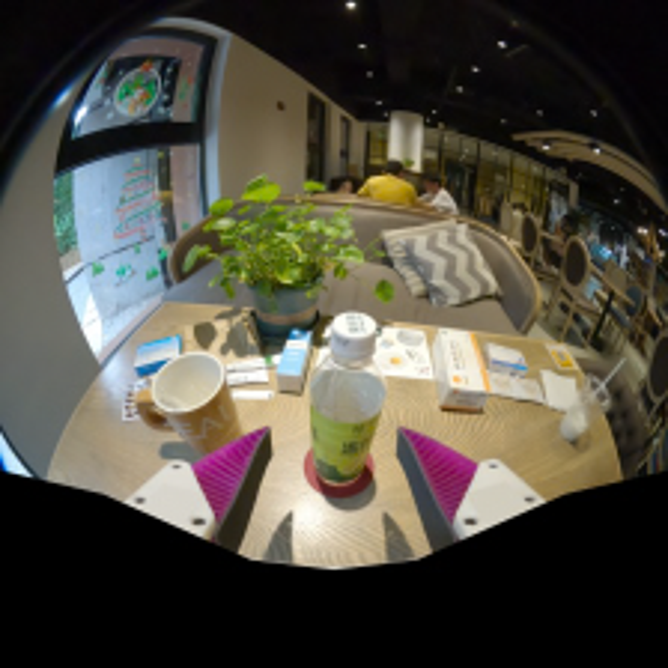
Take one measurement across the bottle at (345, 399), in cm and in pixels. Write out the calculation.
Actual size ~ 5.1 cm
Endpoints: (311, 399), (383, 399)
Size in the image = 383 - 311 = 72 px
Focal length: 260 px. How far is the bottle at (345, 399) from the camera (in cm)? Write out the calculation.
Distance = focal length * actual size / size in the image = 260 * 5.1 / 72 = 18.4 cm
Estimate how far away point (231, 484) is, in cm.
8.5
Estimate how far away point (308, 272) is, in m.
0.435
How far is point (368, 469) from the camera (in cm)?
29.8
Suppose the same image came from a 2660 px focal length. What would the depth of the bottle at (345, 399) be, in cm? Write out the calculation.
Distance = focal length * actual size / size in the image = 2660 * 5.1 / 72 = 188.4 cm
